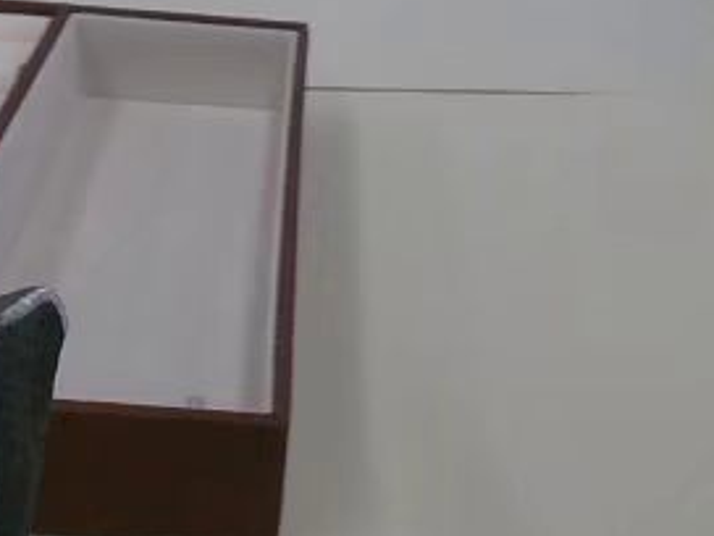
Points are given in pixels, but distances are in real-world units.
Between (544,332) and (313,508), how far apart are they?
0.235ft

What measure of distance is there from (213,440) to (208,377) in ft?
0.15

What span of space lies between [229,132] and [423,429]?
117 mm

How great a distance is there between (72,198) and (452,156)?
0.10 metres

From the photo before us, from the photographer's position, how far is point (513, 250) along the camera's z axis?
247 millimetres

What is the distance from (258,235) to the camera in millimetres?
243

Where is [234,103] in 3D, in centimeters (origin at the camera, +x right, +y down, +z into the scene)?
(-3.5, -4.6, 29.0)

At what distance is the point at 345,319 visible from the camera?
0.724 ft

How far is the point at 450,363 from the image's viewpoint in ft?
0.69

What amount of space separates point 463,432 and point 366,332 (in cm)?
3.3

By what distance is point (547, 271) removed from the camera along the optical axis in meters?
0.24

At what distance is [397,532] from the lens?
176 mm

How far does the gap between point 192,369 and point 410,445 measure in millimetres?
46

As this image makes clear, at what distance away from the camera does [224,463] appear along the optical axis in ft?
0.52

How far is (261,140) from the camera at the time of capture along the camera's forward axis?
0.28 meters

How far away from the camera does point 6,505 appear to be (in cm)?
8.5

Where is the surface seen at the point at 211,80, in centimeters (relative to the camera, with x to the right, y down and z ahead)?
(-4.1, -5.2, 28.5)

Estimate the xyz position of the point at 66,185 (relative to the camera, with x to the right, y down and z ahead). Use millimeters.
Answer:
(-72, -20, 252)
